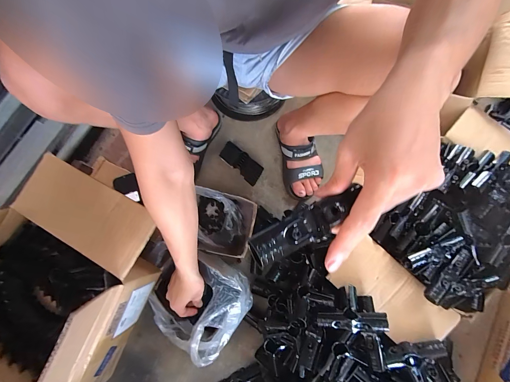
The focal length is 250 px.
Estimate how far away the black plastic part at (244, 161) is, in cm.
71.7
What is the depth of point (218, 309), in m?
0.527
